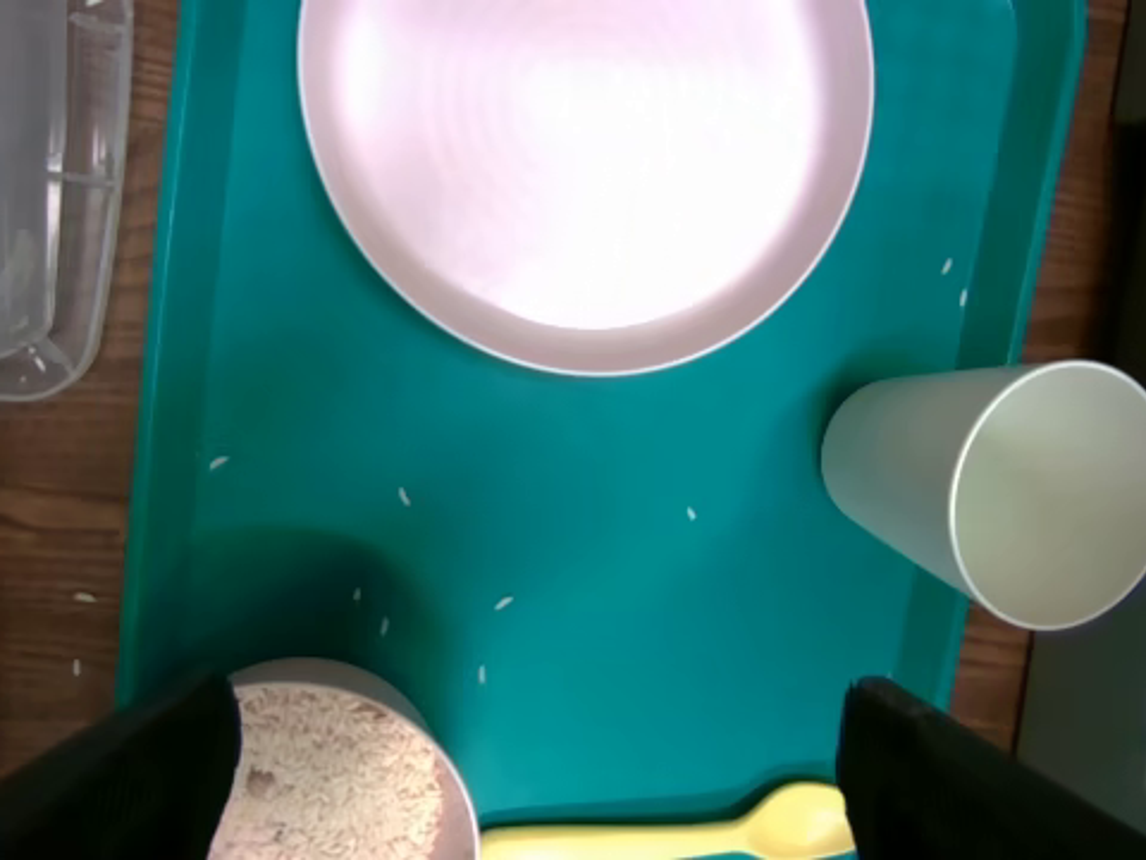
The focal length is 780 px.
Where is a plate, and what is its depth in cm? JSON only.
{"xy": [590, 154], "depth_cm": 26.3}
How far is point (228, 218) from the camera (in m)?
0.25
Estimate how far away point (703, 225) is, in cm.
27.2
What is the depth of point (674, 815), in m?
0.30
